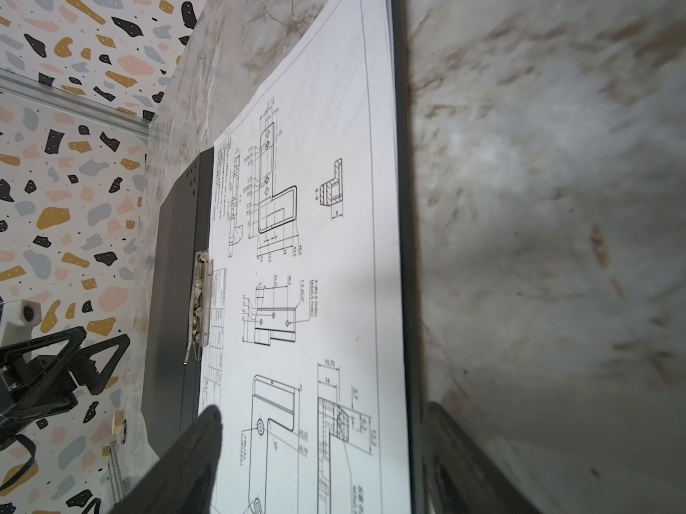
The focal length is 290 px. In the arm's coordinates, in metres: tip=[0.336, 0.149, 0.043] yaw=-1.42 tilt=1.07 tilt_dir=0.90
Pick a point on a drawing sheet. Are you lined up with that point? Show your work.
Drawing sheet: at (301, 377)
Spot straight below the gripper: (377, 403)
Offset right in the picture ≈ -0.049 m
Offset up in the picture ≈ 0.003 m
Picture right, in the arm's axes = (cos(yaw), sin(yaw)) = (cos(-1.42), sin(-1.42)) = (0.150, -0.989)
Picture up, in the arm's axes = (-sin(yaw), cos(yaw)) = (0.989, 0.150)
Move = offset right × picture right + offset up × picture up = -0.049 × (0.150, -0.989) + 0.003 × (0.989, 0.150) = (-0.004, 0.049) m
New position = tip + move = (0.336, 0.149) + (-0.004, 0.049) = (0.332, 0.198) m
Length of the move = √((-0.004)² + 0.049²) = 0.049 m
Lined up (within 0.02 m)? 0.049 ≥ 0.02, so no
